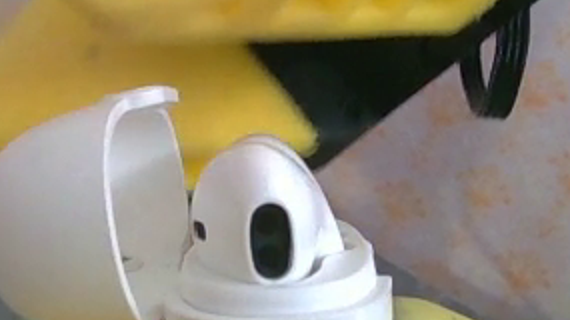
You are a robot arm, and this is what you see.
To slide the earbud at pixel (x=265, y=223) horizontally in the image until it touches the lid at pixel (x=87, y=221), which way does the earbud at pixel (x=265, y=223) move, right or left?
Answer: Left
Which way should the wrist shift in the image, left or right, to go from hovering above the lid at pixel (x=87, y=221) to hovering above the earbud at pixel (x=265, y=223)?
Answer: Right
